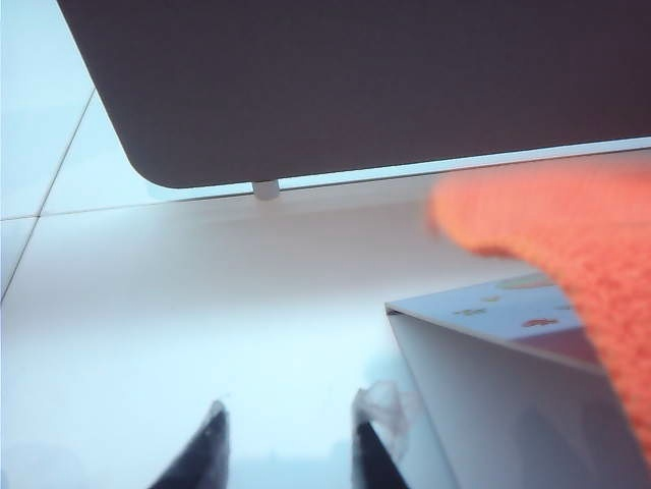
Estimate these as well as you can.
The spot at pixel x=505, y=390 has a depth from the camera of two hundred sixty-six millimetres.
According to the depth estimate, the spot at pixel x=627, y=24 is three hundred thirty-four millimetres from the camera.
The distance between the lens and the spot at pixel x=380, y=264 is three hundred fifty-six millimetres.
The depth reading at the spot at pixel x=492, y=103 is three hundred seventy-one millimetres.
